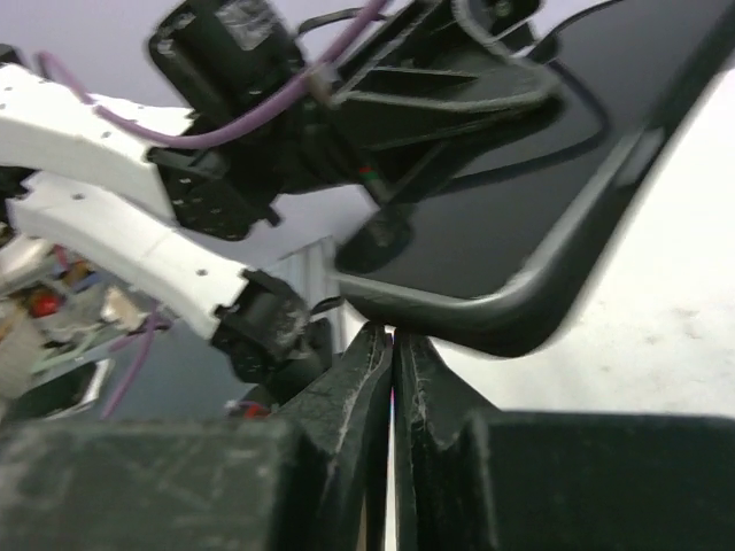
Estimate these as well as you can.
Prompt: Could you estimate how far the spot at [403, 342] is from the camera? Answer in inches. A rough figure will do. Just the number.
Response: 5

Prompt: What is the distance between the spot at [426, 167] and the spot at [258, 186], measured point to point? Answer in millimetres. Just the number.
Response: 170

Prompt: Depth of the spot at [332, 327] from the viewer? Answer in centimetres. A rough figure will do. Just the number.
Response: 62

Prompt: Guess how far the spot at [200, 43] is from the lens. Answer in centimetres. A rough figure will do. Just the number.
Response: 24

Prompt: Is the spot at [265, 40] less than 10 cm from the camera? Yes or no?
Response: no

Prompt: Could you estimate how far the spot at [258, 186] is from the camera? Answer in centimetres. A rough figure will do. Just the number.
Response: 31

